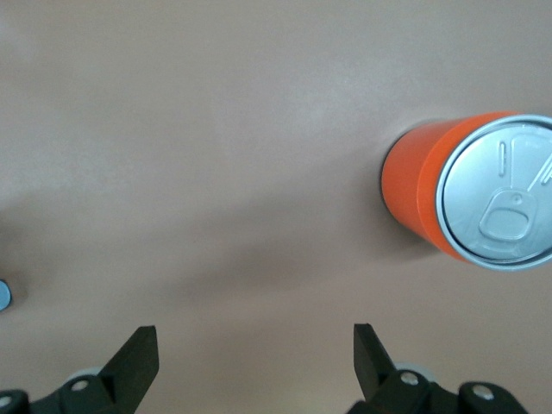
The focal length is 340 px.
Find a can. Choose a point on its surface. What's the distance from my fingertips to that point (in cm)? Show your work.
Where the fingertips would meet: pixel (256, 329), depth ≈ 16.4 cm
Can: pixel (467, 181), depth ≈ 34.9 cm
Forward = object depth − fingertip depth = 34.9 − 16.4 = 18.5 cm
Right of the fingertips ≈ 21.0 cm
Down from the fingertips ≈ -8.8 cm
Total distance = √(forward² + right² + down²) = √(18.5² + 21.0² + (-8.8)²) = 29.3 cm
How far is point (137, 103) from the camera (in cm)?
54.7
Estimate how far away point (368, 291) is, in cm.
58.7
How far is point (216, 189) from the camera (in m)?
0.568
